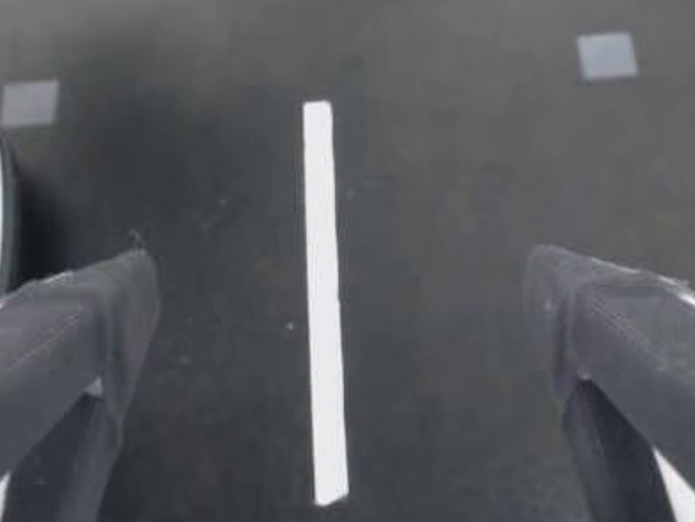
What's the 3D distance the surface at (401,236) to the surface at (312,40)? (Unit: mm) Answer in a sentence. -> Measured point to point, the surface at (401,236) and the surface at (312,40) are 87 millimetres apart.
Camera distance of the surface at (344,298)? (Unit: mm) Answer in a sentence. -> Along the camera's viewing axis, the surface at (344,298) is 369 millimetres out.
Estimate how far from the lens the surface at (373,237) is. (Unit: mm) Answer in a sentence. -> In this image, the depth of the surface at (373,237) is roughly 377 millimetres.
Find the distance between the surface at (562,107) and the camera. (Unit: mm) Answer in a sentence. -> Along the camera's viewing axis, the surface at (562,107) is 394 millimetres out.
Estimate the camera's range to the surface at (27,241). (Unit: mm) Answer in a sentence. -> The surface at (27,241) appears at a camera distance of 386 millimetres.
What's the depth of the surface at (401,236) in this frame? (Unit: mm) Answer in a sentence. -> From the lens, the surface at (401,236) is about 377 millimetres away.
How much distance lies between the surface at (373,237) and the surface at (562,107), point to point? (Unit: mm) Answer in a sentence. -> The segment joining the surface at (373,237) and the surface at (562,107) has a length of 82 millimetres.
